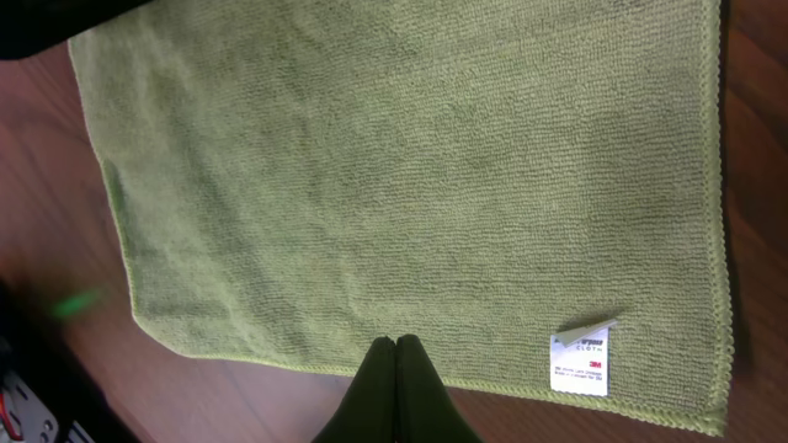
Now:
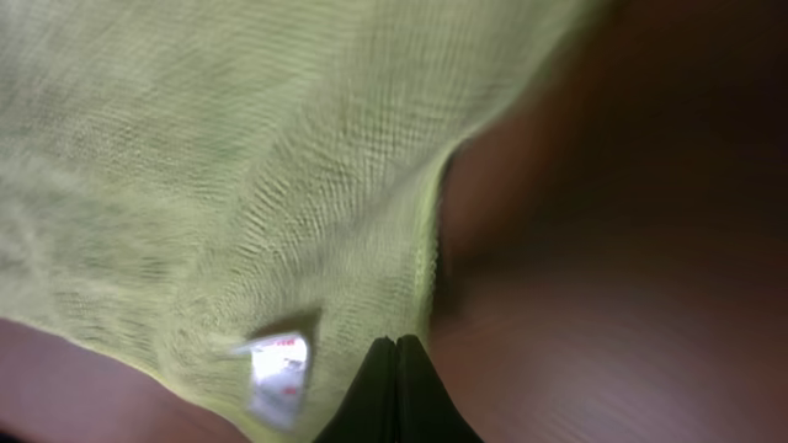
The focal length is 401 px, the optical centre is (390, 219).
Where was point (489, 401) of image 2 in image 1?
out of view
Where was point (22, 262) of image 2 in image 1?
[229, 323]
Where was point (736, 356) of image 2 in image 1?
out of view
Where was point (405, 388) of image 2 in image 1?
on the gripper
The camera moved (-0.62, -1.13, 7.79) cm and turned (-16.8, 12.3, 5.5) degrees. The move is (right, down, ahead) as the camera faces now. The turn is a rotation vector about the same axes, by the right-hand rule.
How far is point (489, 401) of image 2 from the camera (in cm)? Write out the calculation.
Same point in image 1: out of view, so can't triangulate
Estimated depth: about 14.4 cm
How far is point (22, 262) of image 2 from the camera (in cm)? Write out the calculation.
Same point in image 1: (229, 323)
Lens distortion: small
With the camera's turn undone = (229, 323) rotated by (16.8, -12.3, -5.5) degrees = (133, 228)
Disparity in x = 133 - 22 = 111 px
Pixels from centre = 133 - 390 = -257 px
Depth = (focal length * move right - pixels from centre * move ahead) / disparity = (401 * (-0.62) - (-257) * 7.79) / 111 = (-248.62 - (-2002.03)) / 111 = 1753.41 / 111 = 15.8 cm
